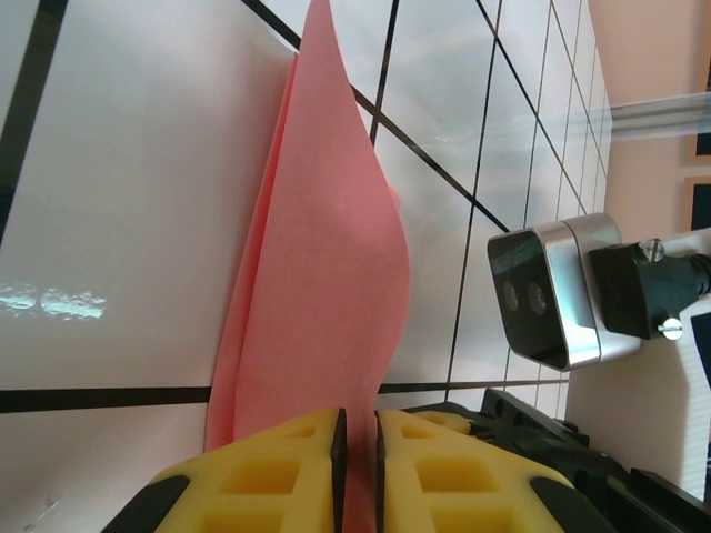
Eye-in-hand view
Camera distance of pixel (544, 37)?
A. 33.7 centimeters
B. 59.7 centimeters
A

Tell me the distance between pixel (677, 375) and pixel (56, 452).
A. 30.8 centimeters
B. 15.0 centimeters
B

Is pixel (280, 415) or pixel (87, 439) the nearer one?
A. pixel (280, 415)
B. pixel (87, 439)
B

